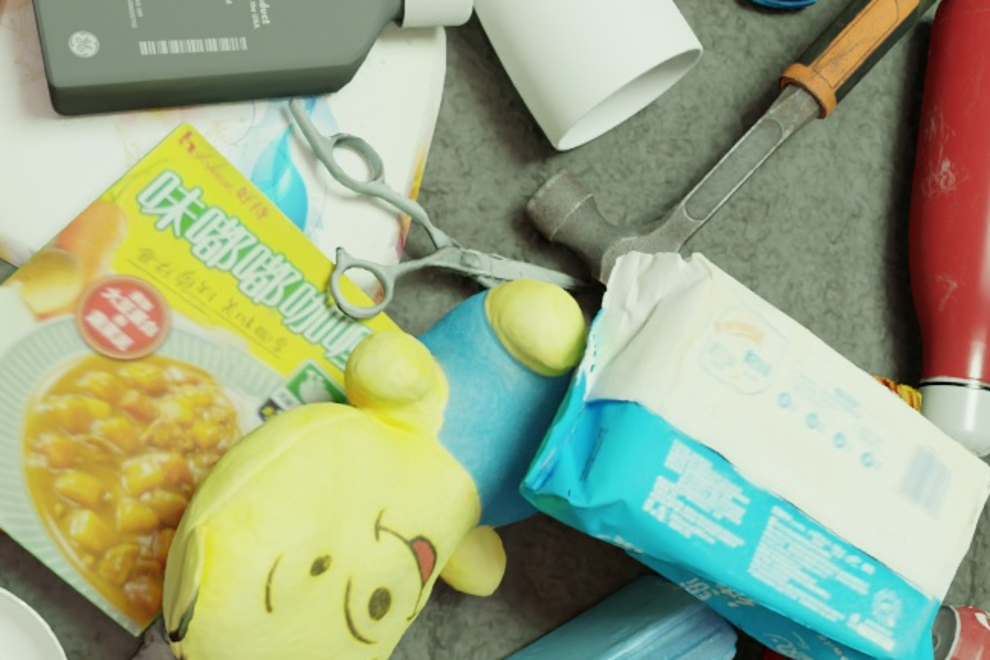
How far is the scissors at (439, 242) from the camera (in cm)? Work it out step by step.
Edges: (287, 101), (571, 289)
Actual size across the view: about 15.3 cm
Size in the image = sqrt((571 - 287)^2 + (289 - 101)^2) = 341 px
Focal length: about 1400 px
Distance = focal length * actual size / size in the image = 1400 * 15.3 / 341 = 62.8 cm
